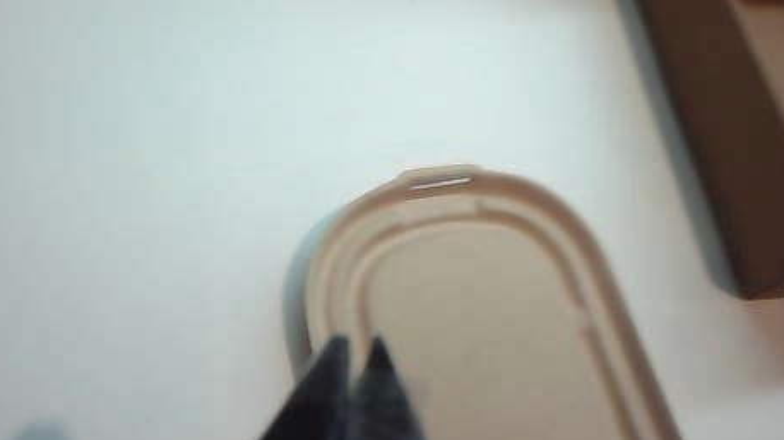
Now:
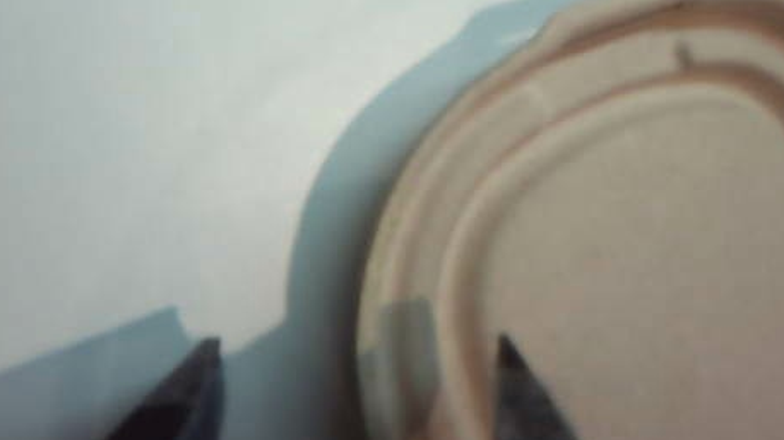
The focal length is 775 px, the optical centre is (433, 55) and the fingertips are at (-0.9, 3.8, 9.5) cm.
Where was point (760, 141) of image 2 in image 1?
[527, 254]
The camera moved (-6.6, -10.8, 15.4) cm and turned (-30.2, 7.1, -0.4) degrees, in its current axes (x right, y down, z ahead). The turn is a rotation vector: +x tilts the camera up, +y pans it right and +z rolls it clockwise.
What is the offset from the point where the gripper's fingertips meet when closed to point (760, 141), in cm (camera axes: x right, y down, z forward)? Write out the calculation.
Match in image 1: (527, 254)
Lens distortion: small
With the camera's turn undone = (527, 254) rotated by (30.2, -7.1, 0.4) degrees = (429, -164)
Shift in x = 429 - 760 = -331 px
Pixels from centre = 429 - 433 = -4 px
Depth = (focal length · move right - pixels from centre · move ahead) / shift = (775 · (-6.6) - (-4) · 15.4) / (-331) = (-5115 - (-61.6)) / (-331) = -5053.4 / (-331) = 15.3 cm
Right of the camera = (x - centre x) · depth / focal length = (760 - 433) · 15.3 / 775 = 6.5 cm
Down from the camera = (y - centre y) · depth / focal length = (141 - 55) · 15.3 / 775 = 1.7 cm
From the fingertips = (right, down, depth) - fingertips = (6.5, 1.7, 15.3) - (-0.9, 3.8, 9.5) = (7.4, -2.1, 5.8) cm
If I closed now, would that point be between the fingertips? no
